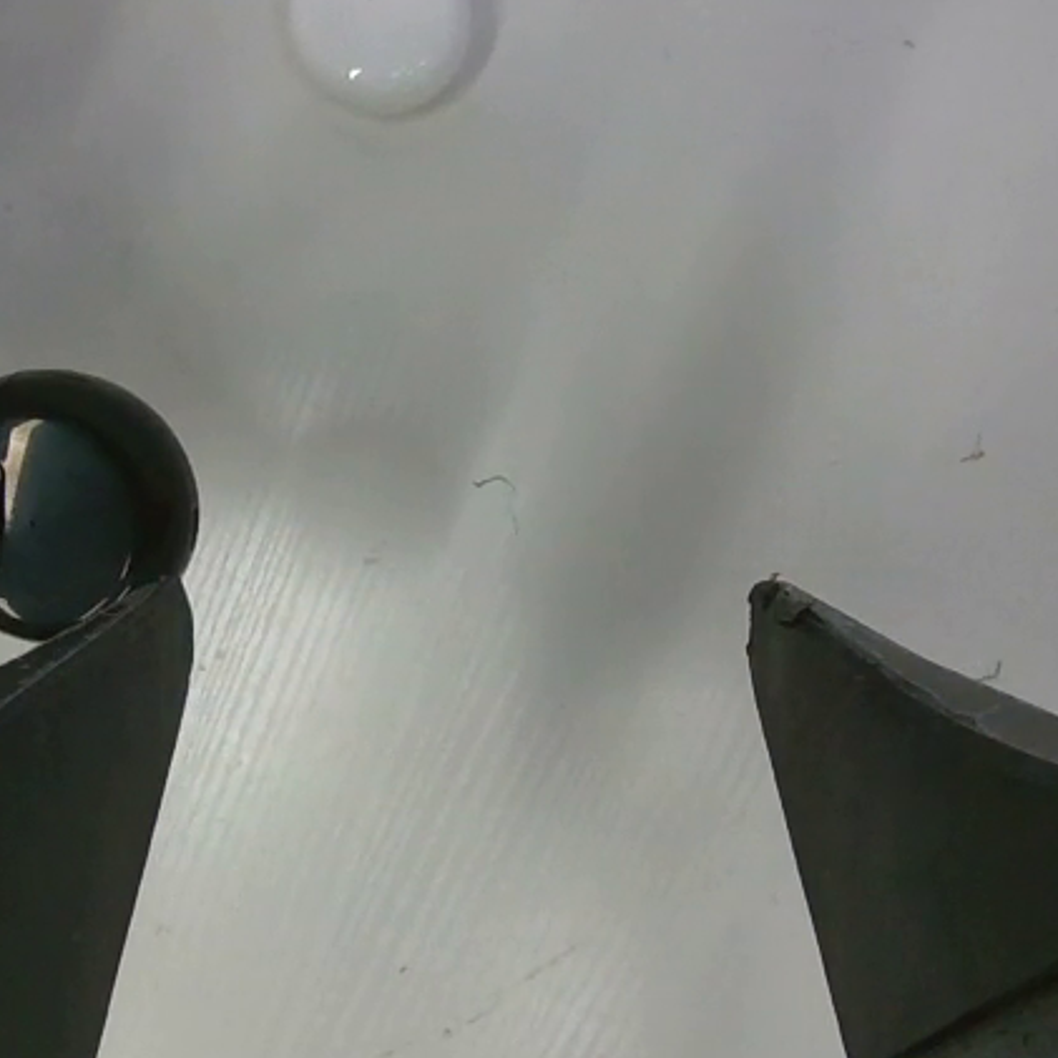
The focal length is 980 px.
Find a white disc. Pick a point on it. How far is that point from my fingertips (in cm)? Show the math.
Where the fingertips would meet: pixel (467, 602), depth ≈ 14.9 cm
White disc: pixel (383, 8), depth ≈ 24.6 cm
Forward = object depth - fingertip depth = 24.6 - 14.9 = 9.7 cm
Right of the fingertips ≈ -2.3 cm
Down from the fingertips ≈ -13.8 cm
Distance = √(forward² + right² + down²) = √(9.7² + (-2.3)² + (-13.8)²) = 17.0 cm
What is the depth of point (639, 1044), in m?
0.26
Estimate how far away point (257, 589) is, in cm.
27.2
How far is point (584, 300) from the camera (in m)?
0.26
